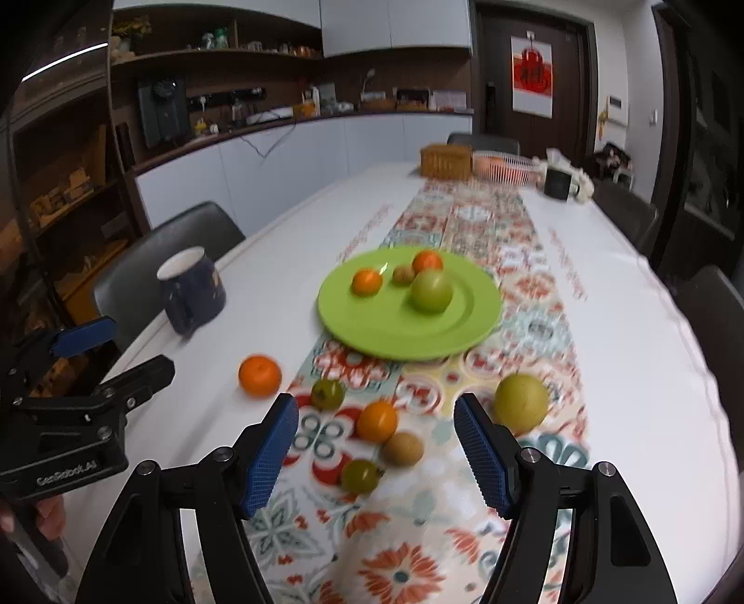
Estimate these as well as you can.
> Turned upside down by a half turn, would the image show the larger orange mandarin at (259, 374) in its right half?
Yes
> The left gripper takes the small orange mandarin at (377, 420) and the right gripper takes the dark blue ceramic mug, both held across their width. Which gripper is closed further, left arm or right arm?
Left arm
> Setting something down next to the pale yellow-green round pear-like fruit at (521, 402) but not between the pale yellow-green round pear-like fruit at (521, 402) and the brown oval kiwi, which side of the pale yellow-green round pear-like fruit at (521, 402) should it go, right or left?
Right
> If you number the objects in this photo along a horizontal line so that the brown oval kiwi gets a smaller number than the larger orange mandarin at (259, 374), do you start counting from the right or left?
Right
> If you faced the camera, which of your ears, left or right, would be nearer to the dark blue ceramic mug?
Right
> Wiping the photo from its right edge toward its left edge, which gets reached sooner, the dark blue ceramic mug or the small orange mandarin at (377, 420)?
The small orange mandarin
